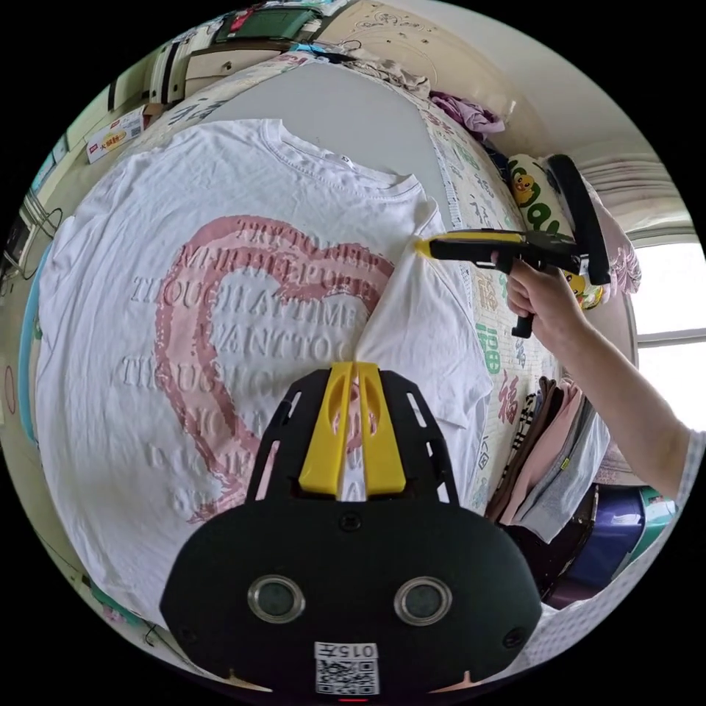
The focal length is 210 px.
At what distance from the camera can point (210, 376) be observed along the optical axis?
138 millimetres

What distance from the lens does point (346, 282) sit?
20.0 centimetres

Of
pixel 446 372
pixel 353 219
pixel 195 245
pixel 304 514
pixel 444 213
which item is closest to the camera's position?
pixel 304 514

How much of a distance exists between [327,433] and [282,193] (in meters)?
0.238

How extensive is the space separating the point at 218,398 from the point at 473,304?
1.323 feet

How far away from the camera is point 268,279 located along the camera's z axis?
0.536 feet

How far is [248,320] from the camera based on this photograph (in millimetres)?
154

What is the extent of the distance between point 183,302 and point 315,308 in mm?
117

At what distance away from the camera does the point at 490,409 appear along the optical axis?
347 mm

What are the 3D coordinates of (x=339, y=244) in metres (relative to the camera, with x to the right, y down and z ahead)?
(-0.019, -0.122, 0.199)

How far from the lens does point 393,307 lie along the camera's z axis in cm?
22.3

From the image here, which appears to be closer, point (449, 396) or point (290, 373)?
point (290, 373)

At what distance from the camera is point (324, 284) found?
186 mm

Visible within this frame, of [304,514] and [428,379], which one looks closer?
[304,514]

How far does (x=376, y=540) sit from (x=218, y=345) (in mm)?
163

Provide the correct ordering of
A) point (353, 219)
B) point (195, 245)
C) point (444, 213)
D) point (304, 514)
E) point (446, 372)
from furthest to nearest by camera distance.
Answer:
point (444, 213), point (446, 372), point (353, 219), point (195, 245), point (304, 514)

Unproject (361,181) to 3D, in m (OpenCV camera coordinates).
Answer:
(0.006, -0.244, 0.220)

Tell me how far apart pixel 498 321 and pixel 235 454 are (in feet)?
1.653

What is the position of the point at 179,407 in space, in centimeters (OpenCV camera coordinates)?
(-13.9, 3.7, 12.4)

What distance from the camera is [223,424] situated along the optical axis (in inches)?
5.49

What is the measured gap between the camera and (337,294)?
0.637 feet

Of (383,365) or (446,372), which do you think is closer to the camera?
(383,365)
